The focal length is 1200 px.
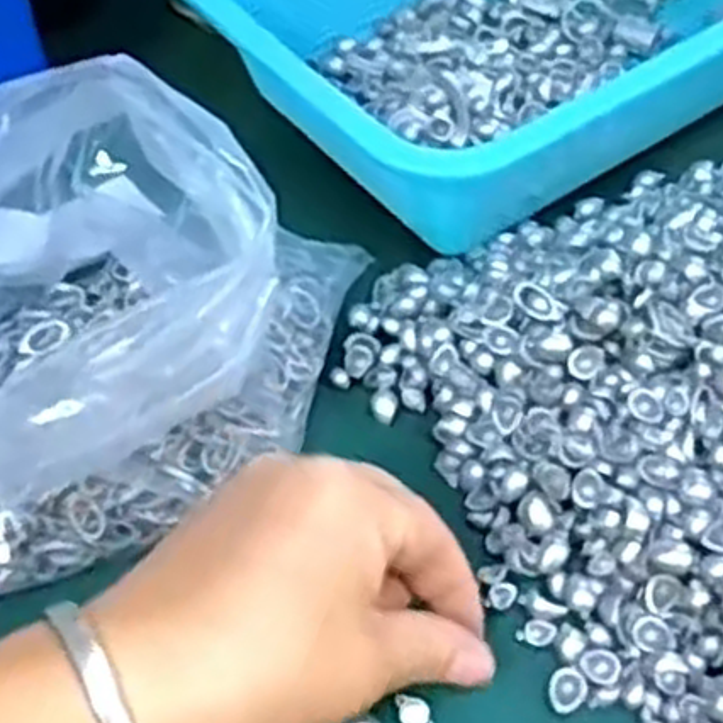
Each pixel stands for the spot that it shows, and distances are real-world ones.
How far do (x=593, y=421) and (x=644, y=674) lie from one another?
79 mm

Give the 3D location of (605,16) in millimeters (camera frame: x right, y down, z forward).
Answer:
(111, -157, 539)

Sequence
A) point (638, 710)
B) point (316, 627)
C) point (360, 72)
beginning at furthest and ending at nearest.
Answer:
point (360, 72), point (638, 710), point (316, 627)

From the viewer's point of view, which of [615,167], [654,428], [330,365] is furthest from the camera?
[615,167]

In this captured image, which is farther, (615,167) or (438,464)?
(615,167)

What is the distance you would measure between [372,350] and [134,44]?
247mm

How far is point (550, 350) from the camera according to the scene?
39.2cm

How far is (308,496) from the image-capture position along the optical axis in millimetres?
303

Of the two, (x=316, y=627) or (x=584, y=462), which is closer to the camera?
(x=316, y=627)

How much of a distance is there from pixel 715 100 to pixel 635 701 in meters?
0.268

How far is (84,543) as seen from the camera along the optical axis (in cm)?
37.9

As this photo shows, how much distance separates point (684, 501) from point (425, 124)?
0.678ft

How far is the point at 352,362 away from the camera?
42.3 centimetres

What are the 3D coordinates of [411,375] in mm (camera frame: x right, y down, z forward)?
(18, 5, 419)

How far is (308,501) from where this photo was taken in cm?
30.2

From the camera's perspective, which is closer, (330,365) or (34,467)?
(34,467)

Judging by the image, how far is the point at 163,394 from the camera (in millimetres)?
346

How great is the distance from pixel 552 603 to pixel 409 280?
0.437 feet

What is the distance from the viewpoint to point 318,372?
0.419m

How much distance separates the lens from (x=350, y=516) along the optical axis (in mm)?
300

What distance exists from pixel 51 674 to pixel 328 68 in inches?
12.77

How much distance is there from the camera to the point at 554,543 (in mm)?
366

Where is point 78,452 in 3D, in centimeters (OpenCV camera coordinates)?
(-8.0, 2.6, 34.4)
